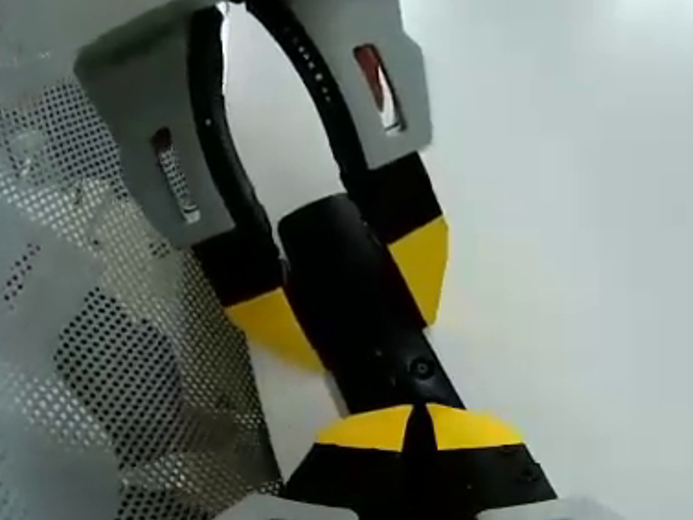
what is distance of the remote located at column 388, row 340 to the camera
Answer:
about 13.8 cm
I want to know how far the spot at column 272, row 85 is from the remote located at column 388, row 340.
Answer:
about 18.6 cm
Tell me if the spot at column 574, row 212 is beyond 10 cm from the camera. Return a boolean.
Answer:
true
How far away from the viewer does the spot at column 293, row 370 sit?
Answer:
about 15.5 cm
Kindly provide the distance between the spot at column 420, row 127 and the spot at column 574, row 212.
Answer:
about 10.3 cm
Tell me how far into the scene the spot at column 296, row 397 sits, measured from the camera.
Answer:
about 15.0 cm
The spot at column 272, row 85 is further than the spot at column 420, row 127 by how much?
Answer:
about 13.0 cm
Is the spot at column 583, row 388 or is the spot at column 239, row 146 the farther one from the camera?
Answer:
the spot at column 239, row 146
